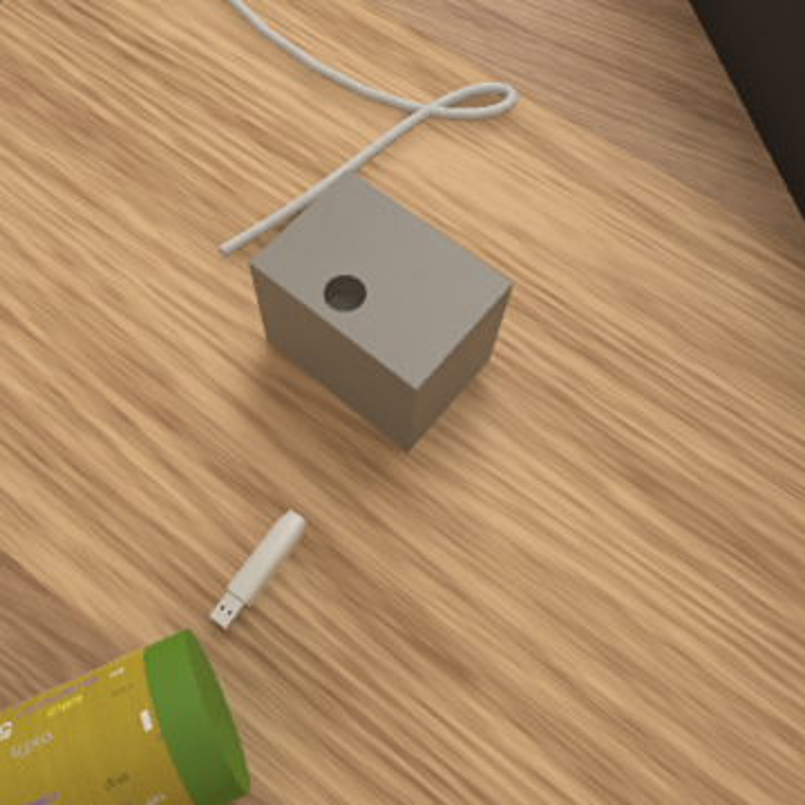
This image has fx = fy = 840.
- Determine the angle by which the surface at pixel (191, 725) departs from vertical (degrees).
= 81
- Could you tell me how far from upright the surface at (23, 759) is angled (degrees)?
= 74
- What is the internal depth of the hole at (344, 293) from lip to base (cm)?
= 1.4
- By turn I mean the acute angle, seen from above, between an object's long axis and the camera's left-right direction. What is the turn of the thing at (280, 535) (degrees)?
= 56
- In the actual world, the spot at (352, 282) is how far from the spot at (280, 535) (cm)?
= 10.4
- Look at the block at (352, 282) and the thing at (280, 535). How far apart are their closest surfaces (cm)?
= 5.2
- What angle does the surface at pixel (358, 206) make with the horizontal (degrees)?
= 0
